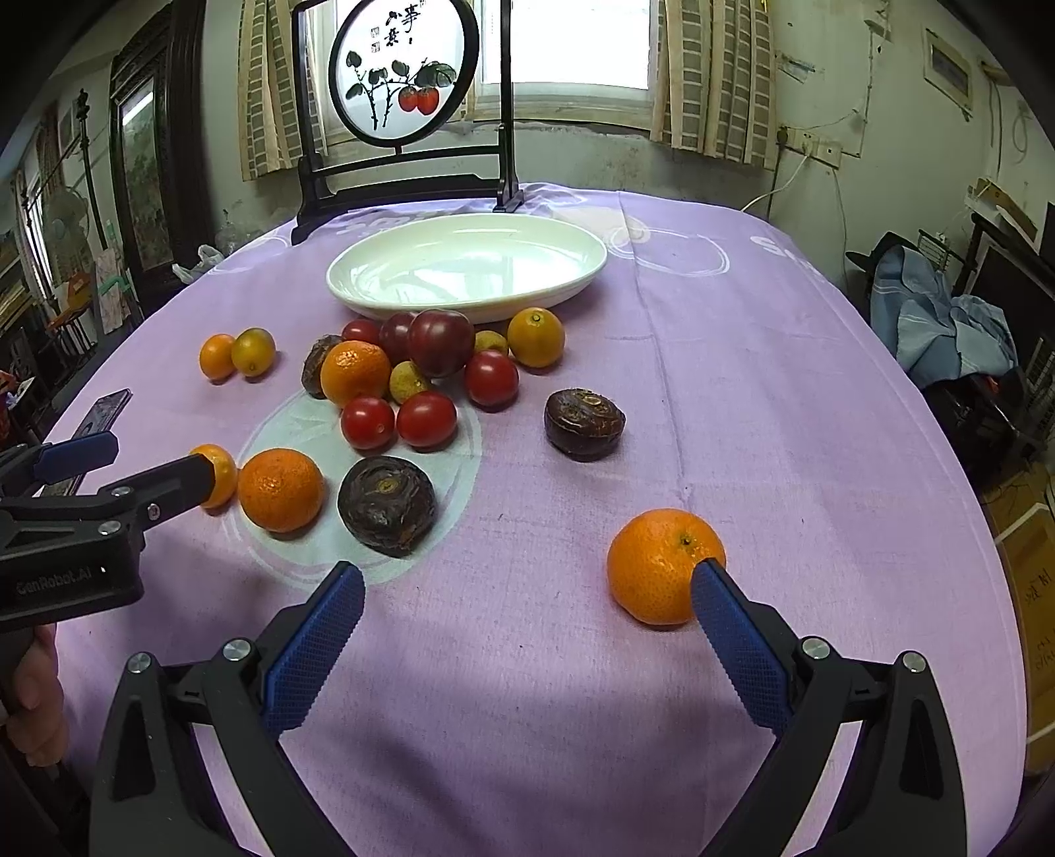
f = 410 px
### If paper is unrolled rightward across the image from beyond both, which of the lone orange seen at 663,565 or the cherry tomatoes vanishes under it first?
the cherry tomatoes

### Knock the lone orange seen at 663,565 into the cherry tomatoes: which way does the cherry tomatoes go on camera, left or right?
left

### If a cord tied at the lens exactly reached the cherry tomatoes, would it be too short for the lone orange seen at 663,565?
no

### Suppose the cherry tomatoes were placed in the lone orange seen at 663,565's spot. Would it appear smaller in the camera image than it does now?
no

